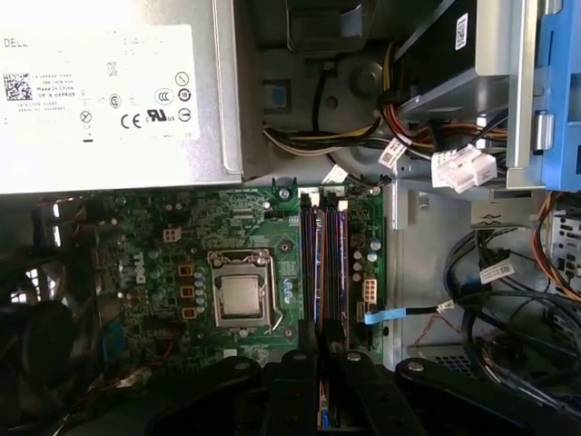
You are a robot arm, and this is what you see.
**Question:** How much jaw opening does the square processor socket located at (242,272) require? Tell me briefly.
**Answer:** The square processor socket located at (242,272) has a width of 0.050 m.

